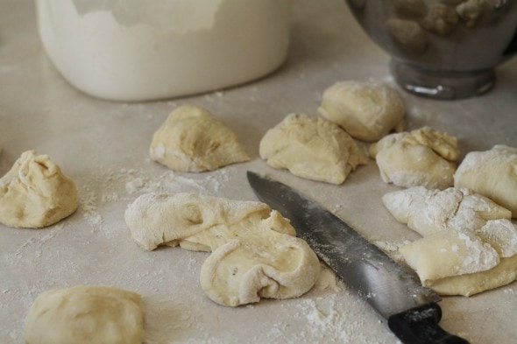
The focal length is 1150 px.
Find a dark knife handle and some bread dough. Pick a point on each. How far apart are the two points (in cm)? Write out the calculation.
Dark knife handle: pixel (421, 326), depth ≈ 81.5 cm
Bread dough: pixel (230, 244), depth ≈ 88.3 cm
Gap across the image ≈ 14.8 cm
Depth gap = 88.3 - 81.5 = 6.8 cm
Straight-line distance = sqrt(gap across the image^2 + depth gap^2) = sqrt(14.8^2 + 6.8^2) = 16.3 cm
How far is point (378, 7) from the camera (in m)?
1.06
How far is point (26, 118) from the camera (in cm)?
111.3
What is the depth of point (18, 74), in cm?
119.7
